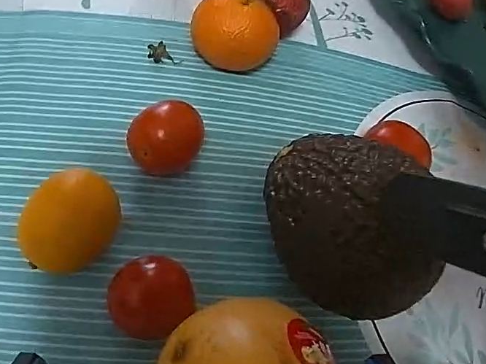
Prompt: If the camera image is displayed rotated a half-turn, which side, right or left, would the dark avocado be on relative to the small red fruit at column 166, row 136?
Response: Left

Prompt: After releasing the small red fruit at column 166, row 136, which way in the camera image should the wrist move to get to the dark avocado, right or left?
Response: Right

